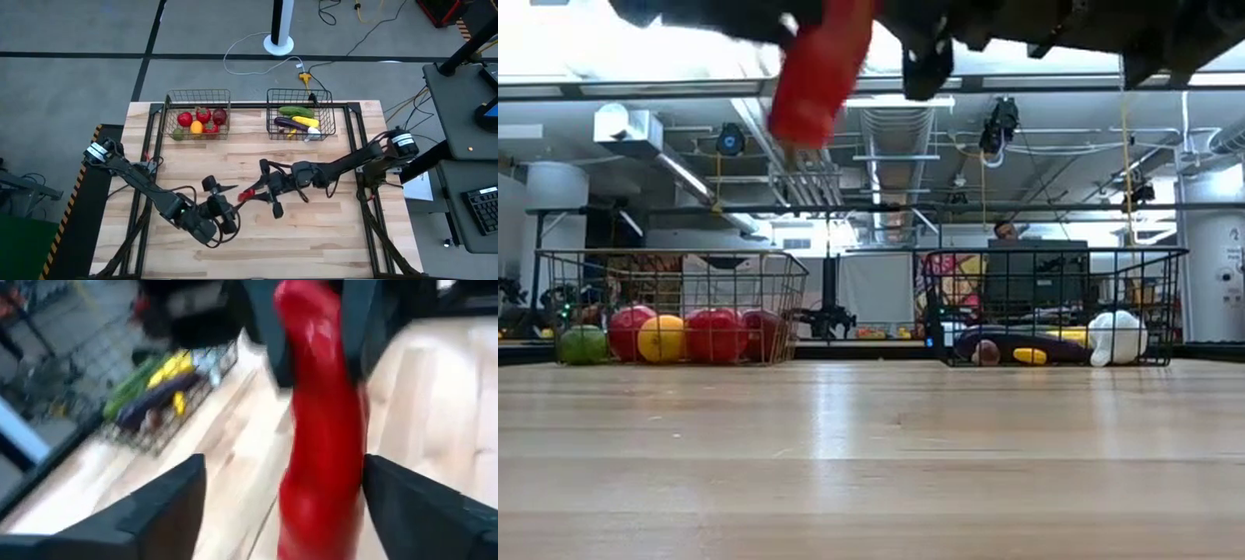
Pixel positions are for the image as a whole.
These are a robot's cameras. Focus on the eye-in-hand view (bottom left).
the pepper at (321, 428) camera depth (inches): 3.6
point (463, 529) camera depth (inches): 2.4
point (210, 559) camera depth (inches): 12.4
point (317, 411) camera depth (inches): 3.6
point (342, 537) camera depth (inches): 4.3
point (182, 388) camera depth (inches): 21.2
